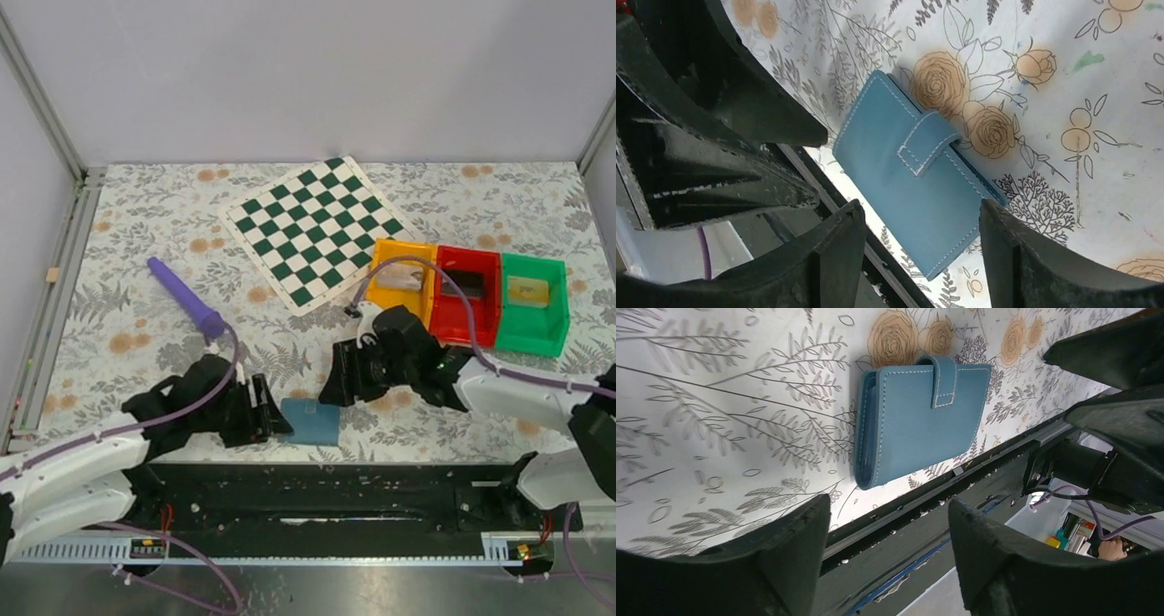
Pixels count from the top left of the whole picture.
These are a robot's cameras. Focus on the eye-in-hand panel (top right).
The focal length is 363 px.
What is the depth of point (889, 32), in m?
0.219
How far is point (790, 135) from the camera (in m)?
0.243
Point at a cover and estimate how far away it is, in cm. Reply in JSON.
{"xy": [917, 181], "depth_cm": 19.5}
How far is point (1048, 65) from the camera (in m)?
0.166
